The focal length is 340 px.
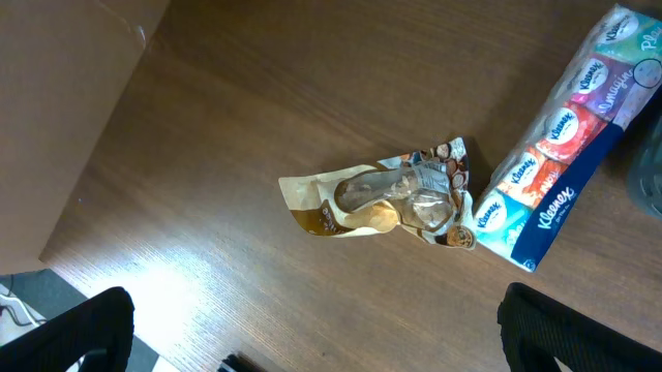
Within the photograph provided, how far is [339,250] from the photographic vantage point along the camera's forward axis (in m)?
0.419

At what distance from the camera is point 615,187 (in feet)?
1.169

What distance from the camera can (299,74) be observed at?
1.517 feet

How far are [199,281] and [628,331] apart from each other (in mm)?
499

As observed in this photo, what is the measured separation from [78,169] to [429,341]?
56.9 cm

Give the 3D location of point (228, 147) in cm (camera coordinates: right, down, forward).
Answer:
(-14.6, -5.7, 47.4)

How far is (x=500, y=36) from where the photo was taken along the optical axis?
1.328ft

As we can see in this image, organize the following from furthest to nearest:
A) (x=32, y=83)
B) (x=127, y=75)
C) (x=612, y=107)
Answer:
1. (x=127, y=75)
2. (x=32, y=83)
3. (x=612, y=107)

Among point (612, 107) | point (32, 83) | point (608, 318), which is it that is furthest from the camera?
point (32, 83)

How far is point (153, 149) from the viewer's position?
1.655 feet

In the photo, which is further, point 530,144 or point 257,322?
point 257,322

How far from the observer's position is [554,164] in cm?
32.0

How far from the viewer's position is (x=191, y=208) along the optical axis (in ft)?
1.561

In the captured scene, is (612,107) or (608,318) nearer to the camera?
(612,107)

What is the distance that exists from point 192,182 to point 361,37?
309mm

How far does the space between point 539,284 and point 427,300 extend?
12.0 cm

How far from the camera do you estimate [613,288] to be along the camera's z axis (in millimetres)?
346

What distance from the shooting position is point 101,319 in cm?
7.9

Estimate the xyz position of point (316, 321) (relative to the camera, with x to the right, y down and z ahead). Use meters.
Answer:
(-0.020, 0.166, 0.415)

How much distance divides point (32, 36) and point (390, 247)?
50.1 cm

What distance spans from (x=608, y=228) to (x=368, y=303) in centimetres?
27.2

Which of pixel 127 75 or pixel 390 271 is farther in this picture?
pixel 127 75

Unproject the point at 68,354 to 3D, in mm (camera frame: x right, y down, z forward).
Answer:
(-54, 34, 68)
